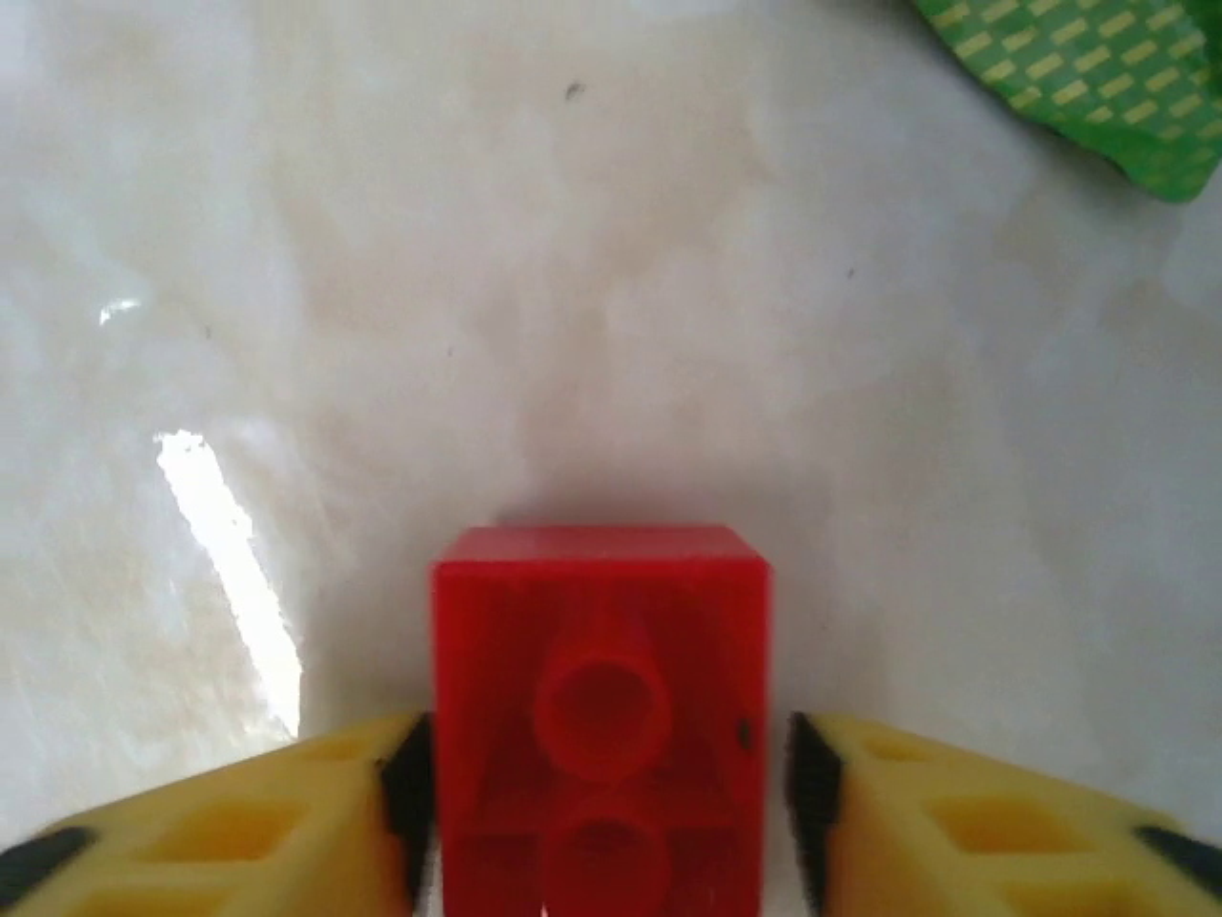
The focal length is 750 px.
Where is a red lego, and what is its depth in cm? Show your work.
Location: (600, 654)
Edges: (438, 722), (766, 722)
Span in the image = 766 - 438 = 328 px
Actual span ≈ 3.4 cm
Distance = focal length * actual span / span in the image = 750 * 3.4 / 328 = 7.8 cm
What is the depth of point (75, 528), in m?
0.090
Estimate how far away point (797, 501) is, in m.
0.093
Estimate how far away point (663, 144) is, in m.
0.088
